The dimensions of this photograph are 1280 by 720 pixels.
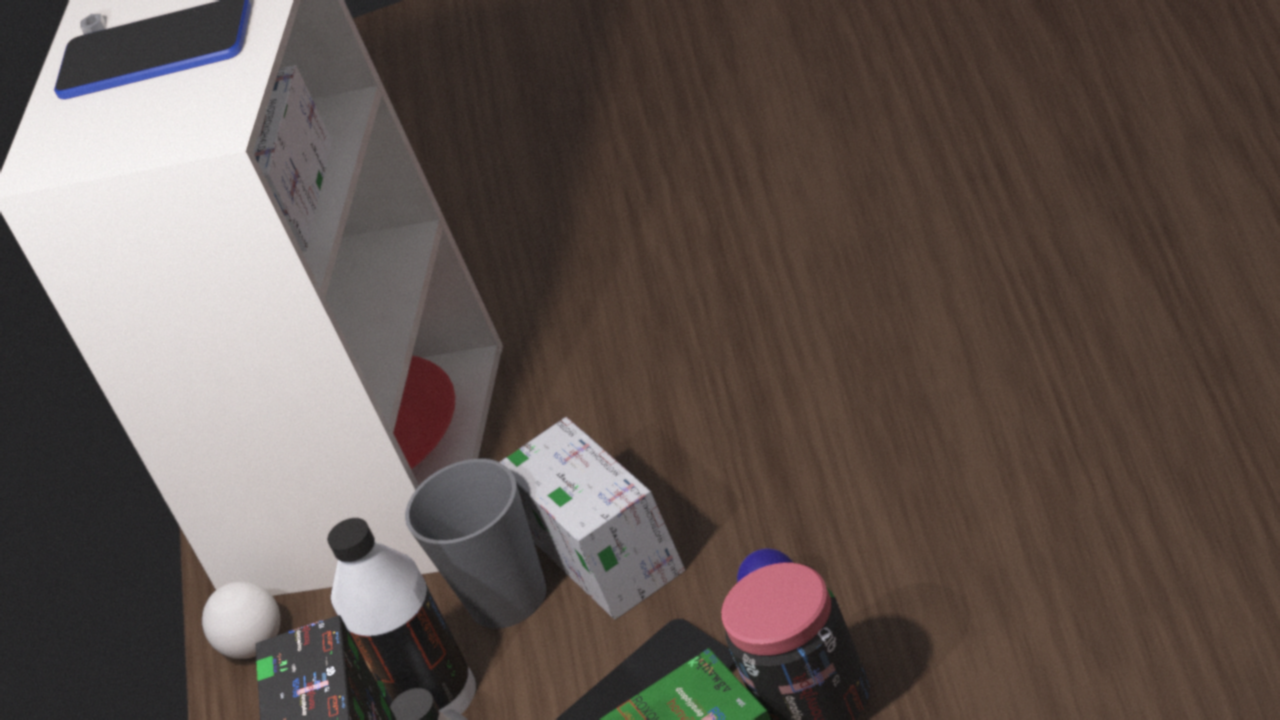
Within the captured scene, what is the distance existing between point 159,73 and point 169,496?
1.075 feet

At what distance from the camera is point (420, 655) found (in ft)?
7.638

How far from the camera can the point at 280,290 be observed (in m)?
2.318

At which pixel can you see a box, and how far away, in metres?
[593,518], 2.354 metres

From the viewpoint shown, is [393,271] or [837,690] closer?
[837,690]

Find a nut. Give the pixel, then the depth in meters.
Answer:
[92, 23], 2.417 meters

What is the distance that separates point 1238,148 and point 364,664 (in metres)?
0.880

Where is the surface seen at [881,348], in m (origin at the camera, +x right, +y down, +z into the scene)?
(0.181, -0.009, 2.520)

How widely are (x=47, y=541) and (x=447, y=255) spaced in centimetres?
136.6

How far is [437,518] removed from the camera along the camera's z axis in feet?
7.943

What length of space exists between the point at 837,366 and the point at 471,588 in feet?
1.102

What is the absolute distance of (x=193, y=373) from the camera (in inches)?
93.78

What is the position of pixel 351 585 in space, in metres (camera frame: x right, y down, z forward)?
(-0.196, 0.154, 2.296)

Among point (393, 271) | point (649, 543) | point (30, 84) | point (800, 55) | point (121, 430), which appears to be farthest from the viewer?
point (30, 84)

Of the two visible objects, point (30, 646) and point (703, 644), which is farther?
point (30, 646)

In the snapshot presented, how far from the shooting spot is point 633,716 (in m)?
2.225

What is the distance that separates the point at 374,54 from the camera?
3038mm

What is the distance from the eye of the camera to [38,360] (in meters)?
4.093

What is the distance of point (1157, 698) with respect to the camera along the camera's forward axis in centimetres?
217.9
